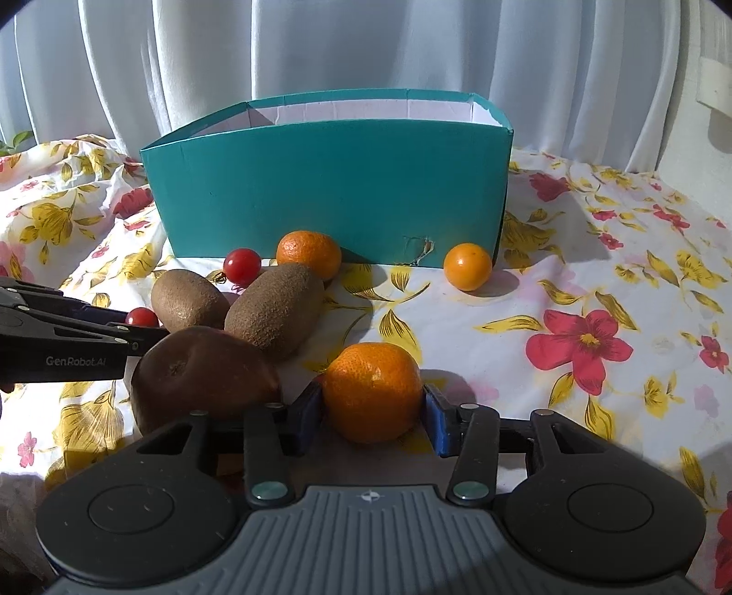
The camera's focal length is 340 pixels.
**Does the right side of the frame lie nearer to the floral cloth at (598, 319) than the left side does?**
yes

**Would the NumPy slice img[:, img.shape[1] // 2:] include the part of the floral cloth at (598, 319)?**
yes

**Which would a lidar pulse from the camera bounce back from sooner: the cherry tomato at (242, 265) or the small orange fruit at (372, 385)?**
the small orange fruit

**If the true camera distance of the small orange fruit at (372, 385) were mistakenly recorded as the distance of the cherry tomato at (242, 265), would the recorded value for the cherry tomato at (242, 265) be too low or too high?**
too low

